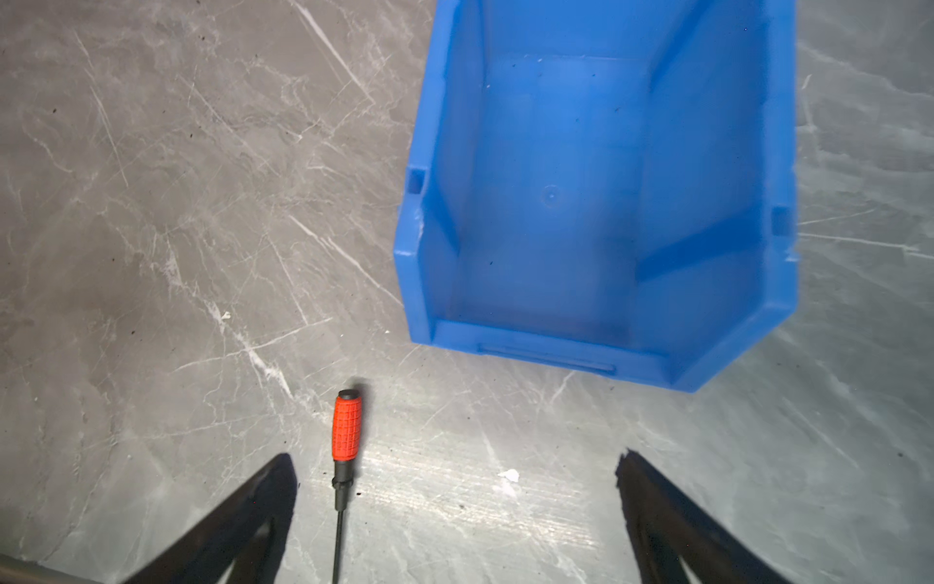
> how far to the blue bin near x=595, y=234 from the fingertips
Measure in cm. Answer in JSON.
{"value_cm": 19.4}
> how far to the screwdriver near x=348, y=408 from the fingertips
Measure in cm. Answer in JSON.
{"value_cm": 15.3}
